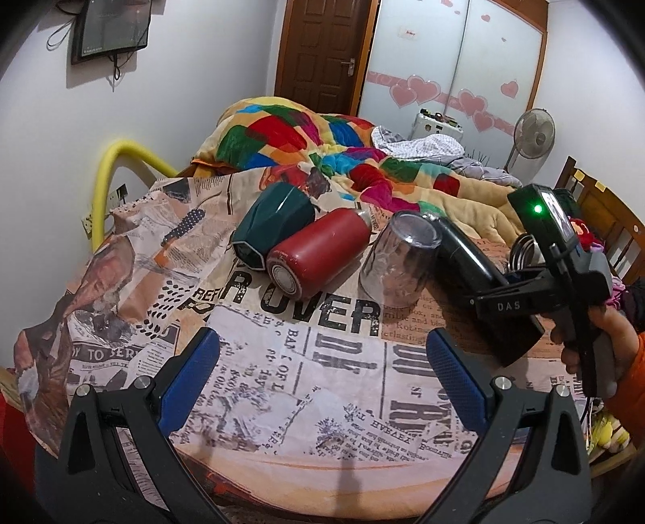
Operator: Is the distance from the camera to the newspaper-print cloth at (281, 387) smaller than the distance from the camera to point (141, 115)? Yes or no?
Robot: Yes.
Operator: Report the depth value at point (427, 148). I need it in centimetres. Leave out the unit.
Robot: 85.6
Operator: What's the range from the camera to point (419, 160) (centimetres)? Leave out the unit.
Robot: 76.7
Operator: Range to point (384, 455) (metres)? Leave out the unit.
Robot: 0.148
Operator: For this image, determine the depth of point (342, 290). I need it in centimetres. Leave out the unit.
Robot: 26.8
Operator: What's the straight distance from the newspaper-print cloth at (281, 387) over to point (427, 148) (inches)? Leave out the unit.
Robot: 38.4
